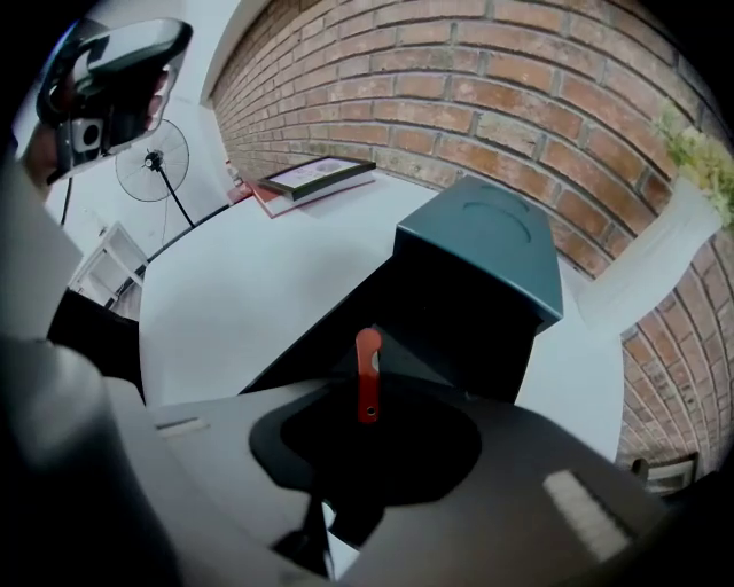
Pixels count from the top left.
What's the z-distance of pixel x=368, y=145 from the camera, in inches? I'd say 15.1 inches.
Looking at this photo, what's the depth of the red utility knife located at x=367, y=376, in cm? Roughly 9.9 centimetres from the viewpoint.
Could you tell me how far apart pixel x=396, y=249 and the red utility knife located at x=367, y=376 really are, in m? Somewhere around 0.113 metres.
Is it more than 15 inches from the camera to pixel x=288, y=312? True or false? False
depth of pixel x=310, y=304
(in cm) I'd estimate 17.6 centimetres.
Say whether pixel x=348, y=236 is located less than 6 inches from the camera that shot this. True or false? False
